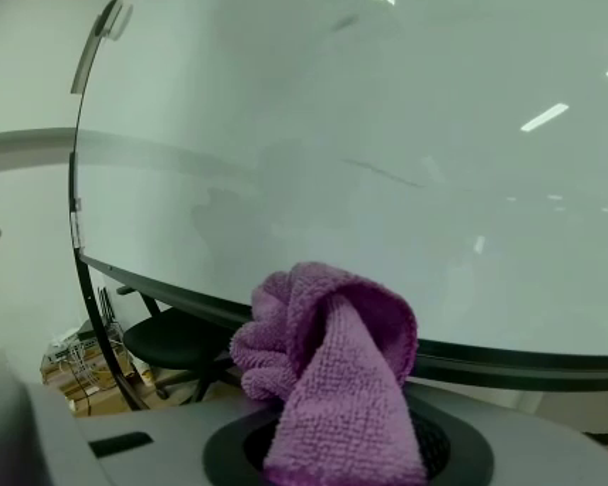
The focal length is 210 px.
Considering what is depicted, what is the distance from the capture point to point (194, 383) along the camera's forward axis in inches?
37.28

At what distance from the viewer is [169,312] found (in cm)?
99.6

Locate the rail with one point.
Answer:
(573, 366)

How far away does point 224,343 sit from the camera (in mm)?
776

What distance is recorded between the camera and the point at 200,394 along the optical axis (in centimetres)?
87.2

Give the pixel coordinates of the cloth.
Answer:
(333,394)

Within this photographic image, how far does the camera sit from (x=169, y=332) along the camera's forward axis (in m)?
0.82
